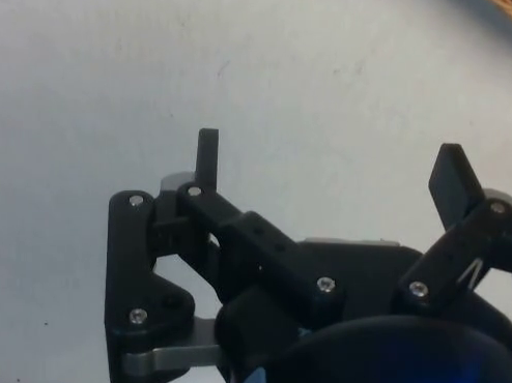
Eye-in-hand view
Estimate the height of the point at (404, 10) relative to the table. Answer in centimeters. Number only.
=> 0.0
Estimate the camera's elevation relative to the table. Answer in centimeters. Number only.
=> 44.8
